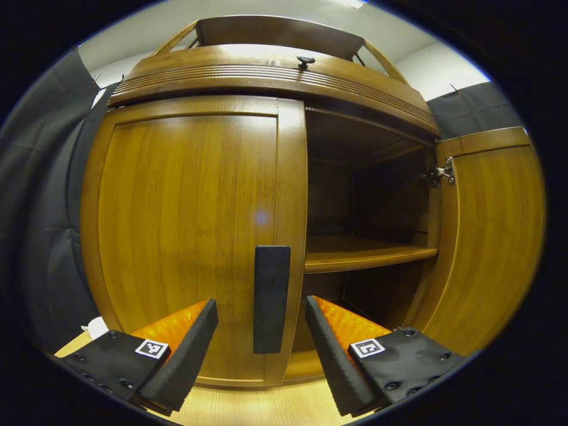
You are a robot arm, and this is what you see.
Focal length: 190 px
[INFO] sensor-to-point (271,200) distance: 0.19 m
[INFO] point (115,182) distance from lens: 0.15 m
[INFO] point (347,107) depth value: 0.21 m
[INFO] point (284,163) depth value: 0.20 m
